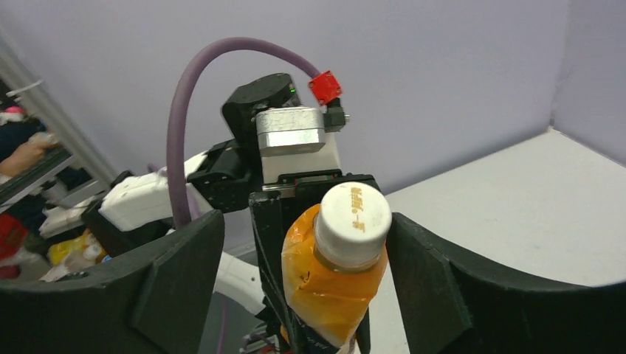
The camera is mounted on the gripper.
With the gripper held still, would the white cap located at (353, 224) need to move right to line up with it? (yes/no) no
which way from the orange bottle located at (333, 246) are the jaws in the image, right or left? left
